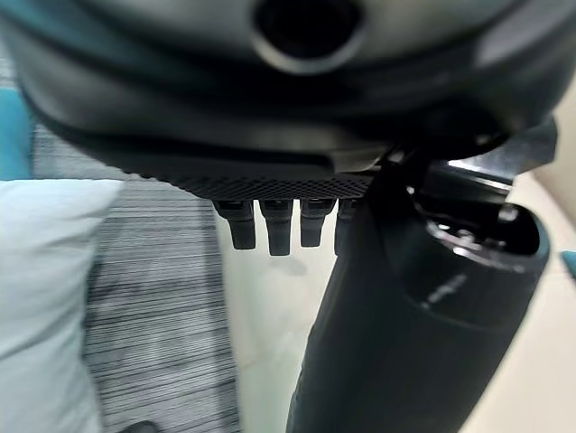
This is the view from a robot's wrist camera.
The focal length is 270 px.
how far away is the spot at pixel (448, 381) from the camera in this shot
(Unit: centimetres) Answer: Somewhere near 6.2 centimetres.
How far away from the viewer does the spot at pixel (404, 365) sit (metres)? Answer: 0.062 metres.
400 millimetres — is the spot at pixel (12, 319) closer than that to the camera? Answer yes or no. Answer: Yes.
